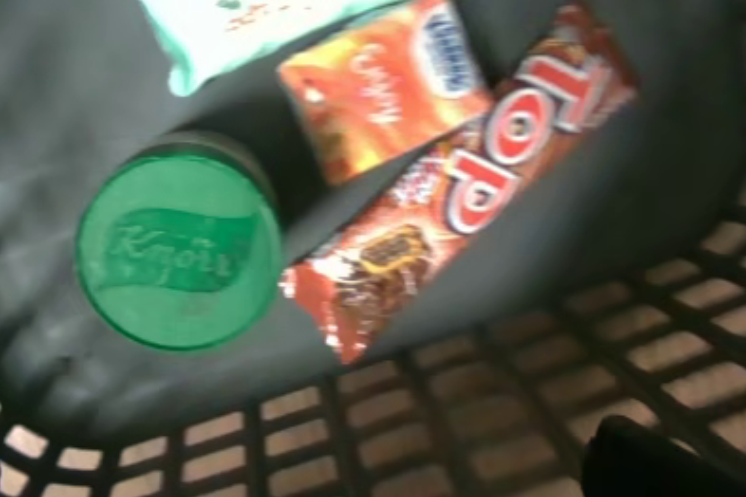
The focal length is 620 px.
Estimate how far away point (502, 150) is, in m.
0.259
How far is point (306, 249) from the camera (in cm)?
28.3
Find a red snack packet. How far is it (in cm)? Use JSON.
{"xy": [363, 276], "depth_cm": 27.3}
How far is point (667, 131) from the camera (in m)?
0.275
